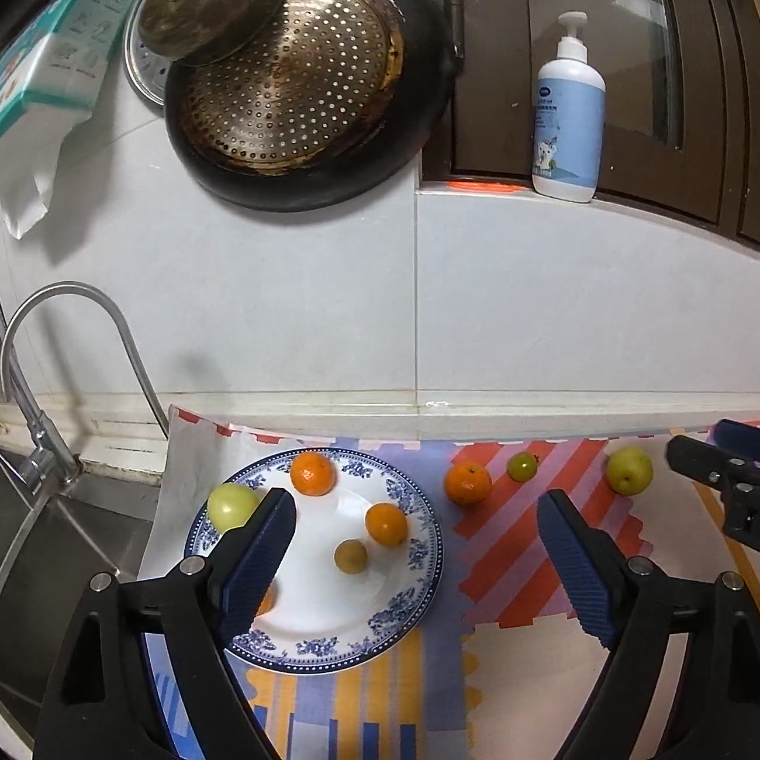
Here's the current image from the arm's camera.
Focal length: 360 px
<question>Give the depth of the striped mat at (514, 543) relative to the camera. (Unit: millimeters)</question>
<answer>278 millimeters</answer>
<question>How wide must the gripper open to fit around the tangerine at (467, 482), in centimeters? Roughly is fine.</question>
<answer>4 centimeters</answer>
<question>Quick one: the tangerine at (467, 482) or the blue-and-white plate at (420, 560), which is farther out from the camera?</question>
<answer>the tangerine</answer>
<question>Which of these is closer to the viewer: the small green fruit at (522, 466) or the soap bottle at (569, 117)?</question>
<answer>the soap bottle</answer>
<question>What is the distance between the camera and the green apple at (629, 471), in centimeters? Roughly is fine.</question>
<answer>29 centimeters</answer>
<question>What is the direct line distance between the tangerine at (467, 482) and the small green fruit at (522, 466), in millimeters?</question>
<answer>63 millimeters</answer>
